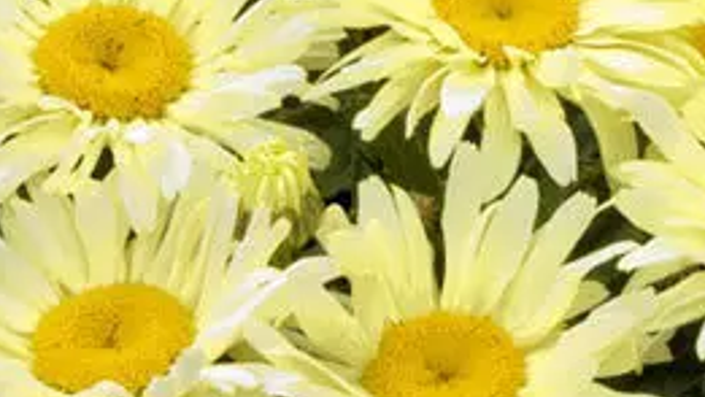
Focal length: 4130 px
camera to the yellow flower center at (x=447, y=368) distance pls
=> It's about 67.6 centimeters away.
What length does the yellow disc floret at (x=112, y=336) have?
=> Looks like 2.6 centimeters.
Let me know the depth of the yellow disc floret at (x=112, y=336).
=> About 67.0 centimeters from the camera.
the depth at the daisy flower at (x=101, y=47)?
=> 70.9 centimeters from the camera.
